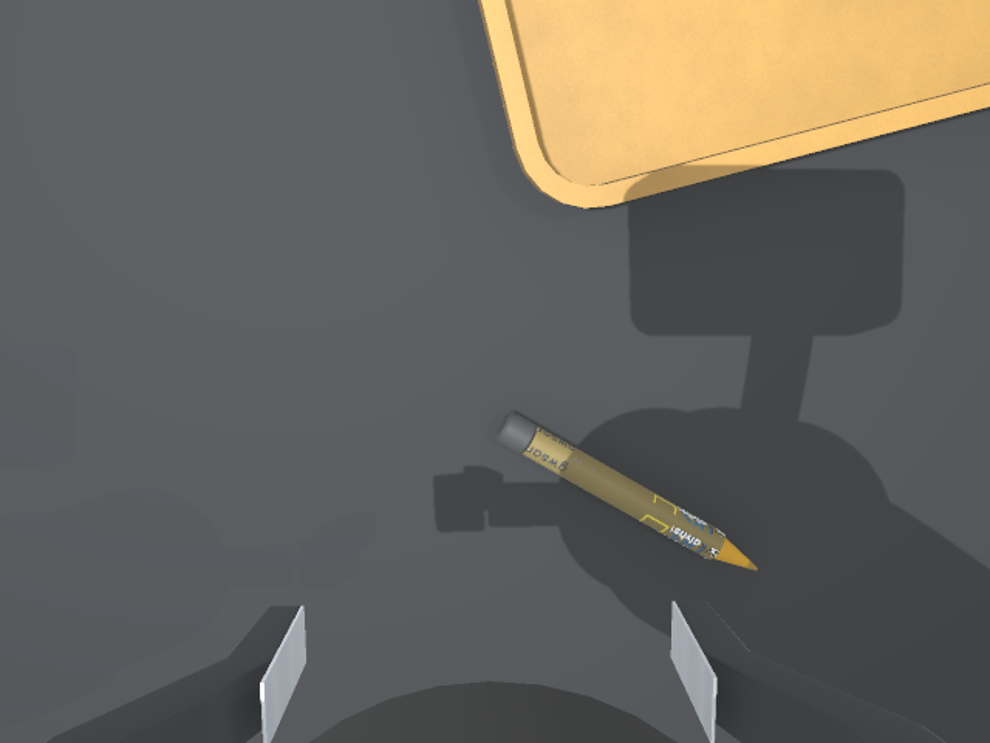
Q1. Relative to the gripper, how far over to the left or right is the marker in cm? Number only. Use signs: + is left.
A1. -4.9

Q2. what sideways move puts the gripper in line with point (234, 89) in cm? Number only. Use signs: + is left.
A2. 8.8

Q3. sideways move needed to align with point (843, 81) in cm? Number only. Positive means left.
A3. -12.5

Q4. How big is the sideways gap from the hand to point (480, 517), and which way in cm? Number only. Use signs: + is left.
A4. 0.3

Q5. Relative to the claw's center line in the wrist camera, how far up or down is point (234, 89) in cm? Number only. Use signs: + is up.
A5. 12.8

